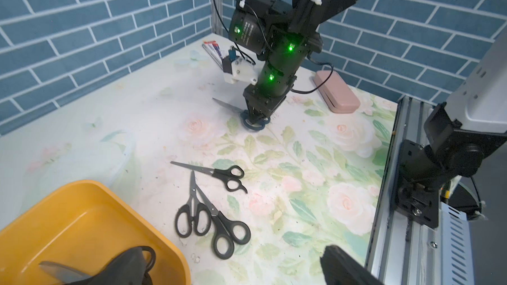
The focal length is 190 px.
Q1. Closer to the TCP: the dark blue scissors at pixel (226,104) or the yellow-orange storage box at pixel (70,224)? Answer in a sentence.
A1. Between the dark blue scissors at pixel (226,104) and the yellow-orange storage box at pixel (70,224), my fingertips are closest to the yellow-orange storage box.

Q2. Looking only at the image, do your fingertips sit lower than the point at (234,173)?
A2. Yes.

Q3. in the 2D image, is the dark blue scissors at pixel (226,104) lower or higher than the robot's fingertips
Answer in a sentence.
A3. The dark blue scissors at pixel (226,104) is higher in the 2D image.

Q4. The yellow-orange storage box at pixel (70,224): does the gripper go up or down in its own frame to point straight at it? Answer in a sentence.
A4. In the gripper's frame, pointing straight at the yellow-orange storage box at pixel (70,224) requires the gripper to move down.

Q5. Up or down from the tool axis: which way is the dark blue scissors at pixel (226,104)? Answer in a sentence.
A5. To aim directly at the dark blue scissors at pixel (226,104), the end effector must shift, in its own frame, down.

